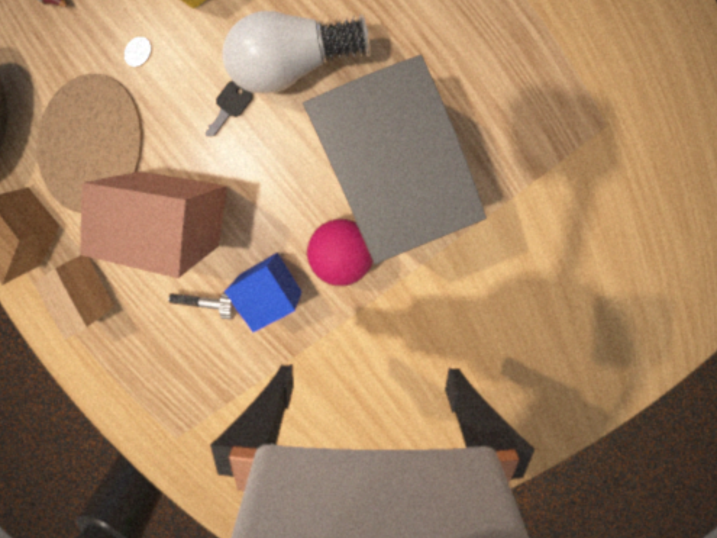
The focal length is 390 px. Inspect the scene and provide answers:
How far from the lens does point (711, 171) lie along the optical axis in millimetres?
226

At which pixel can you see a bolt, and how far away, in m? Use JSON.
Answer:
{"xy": [206, 302], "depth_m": 0.246}

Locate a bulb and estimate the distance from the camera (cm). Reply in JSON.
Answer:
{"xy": [287, 48], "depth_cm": 17.2}

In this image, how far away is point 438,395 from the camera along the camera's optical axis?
284 millimetres

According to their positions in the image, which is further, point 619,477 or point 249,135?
point 619,477

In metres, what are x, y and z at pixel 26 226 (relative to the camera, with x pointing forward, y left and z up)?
(0.209, 0.238, 0.033)

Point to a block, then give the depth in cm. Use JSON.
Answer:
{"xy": [264, 293], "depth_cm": 22.4}

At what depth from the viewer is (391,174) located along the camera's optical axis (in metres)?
0.162

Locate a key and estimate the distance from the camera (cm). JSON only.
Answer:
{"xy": [229, 106], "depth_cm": 21.6}

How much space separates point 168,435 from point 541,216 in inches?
13.89

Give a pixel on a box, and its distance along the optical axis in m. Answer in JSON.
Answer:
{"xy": [396, 158], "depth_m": 0.160}

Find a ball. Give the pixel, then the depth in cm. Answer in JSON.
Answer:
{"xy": [339, 253], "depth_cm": 20.9}

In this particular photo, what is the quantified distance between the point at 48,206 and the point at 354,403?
28.9 cm

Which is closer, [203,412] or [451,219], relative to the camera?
[451,219]

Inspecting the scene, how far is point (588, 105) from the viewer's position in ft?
0.711

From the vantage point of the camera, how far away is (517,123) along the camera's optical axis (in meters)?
0.223

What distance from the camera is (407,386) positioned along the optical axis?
281 mm

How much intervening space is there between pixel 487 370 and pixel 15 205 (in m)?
0.380

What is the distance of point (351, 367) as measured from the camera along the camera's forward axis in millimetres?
276

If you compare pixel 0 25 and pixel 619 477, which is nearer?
pixel 0 25

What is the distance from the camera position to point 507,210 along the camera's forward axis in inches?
9.49

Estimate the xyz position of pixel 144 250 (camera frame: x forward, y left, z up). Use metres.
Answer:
(0.181, 0.111, 0.011)

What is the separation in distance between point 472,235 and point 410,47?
126 mm
